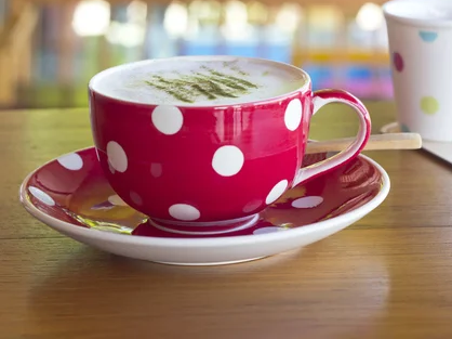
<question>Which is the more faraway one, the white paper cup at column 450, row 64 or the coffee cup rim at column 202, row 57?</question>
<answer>the white paper cup</answer>
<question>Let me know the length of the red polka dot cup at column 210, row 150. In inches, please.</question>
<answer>4.3in</answer>
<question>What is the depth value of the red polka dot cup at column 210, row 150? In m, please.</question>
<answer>0.544m</answer>
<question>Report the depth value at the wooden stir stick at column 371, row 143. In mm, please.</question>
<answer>657mm</answer>
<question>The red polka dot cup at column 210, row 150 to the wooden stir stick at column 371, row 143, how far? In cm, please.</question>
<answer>13.2cm</answer>
